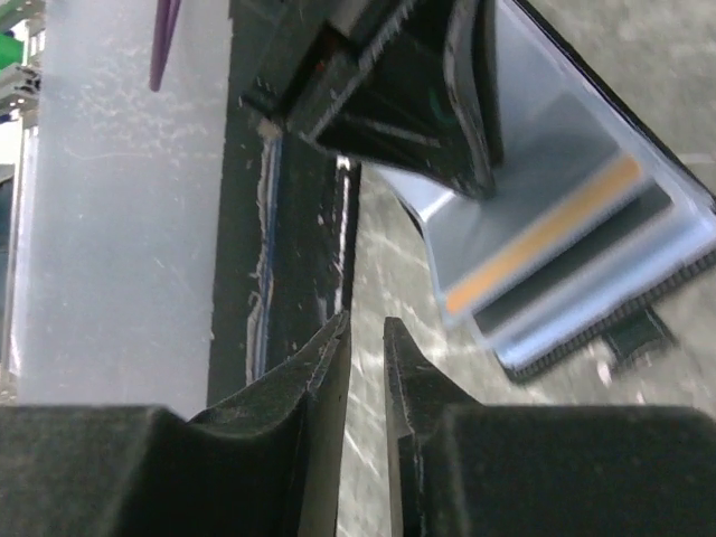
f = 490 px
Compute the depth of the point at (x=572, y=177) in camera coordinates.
0.180 metres
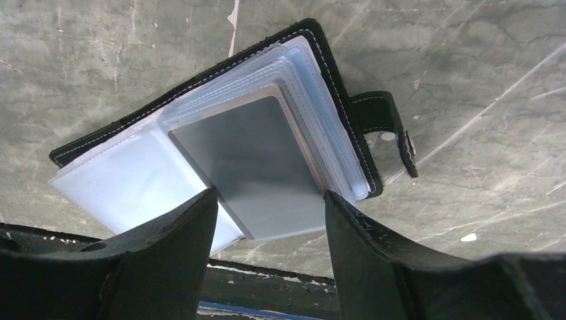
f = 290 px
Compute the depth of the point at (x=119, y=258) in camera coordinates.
0.062 metres
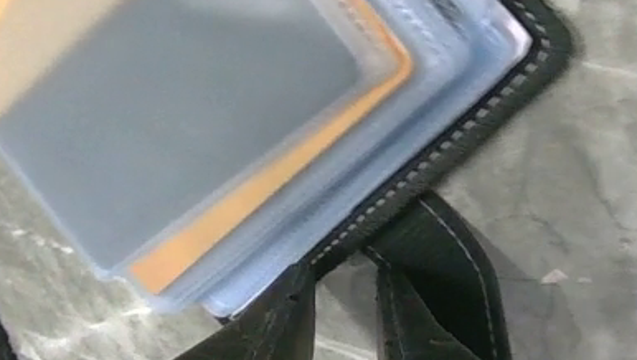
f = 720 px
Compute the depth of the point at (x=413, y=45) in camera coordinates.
0.110 metres
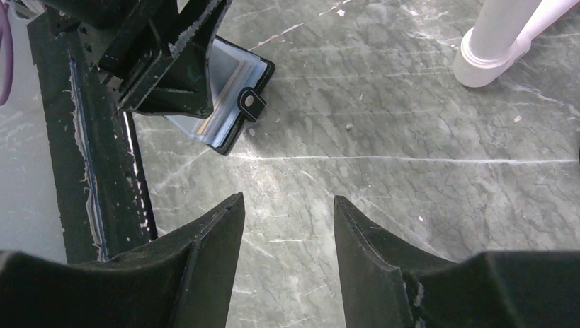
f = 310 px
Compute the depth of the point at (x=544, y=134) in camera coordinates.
0.226 metres
